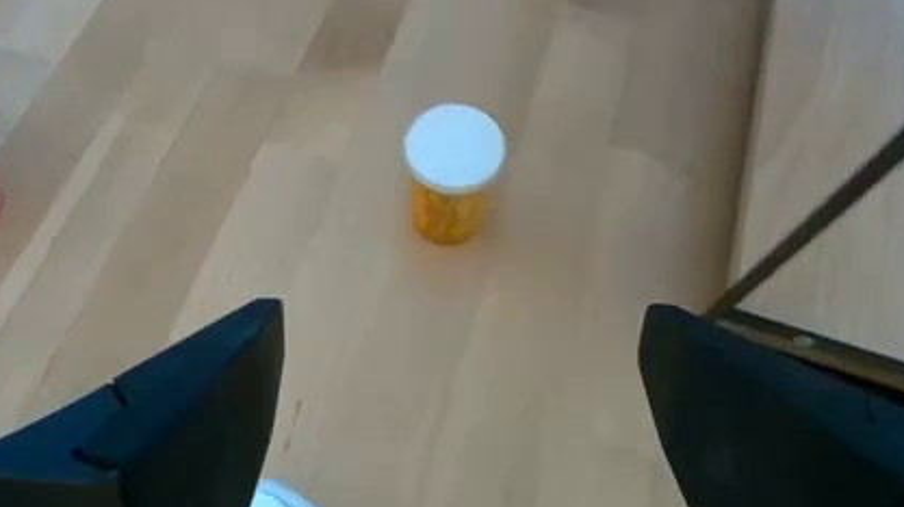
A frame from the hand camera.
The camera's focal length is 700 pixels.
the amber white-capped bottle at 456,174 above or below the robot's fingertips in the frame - above
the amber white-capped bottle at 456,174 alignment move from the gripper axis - right by 0.014m, down by 0.033m
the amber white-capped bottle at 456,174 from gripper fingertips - 0.206m
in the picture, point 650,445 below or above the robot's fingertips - below
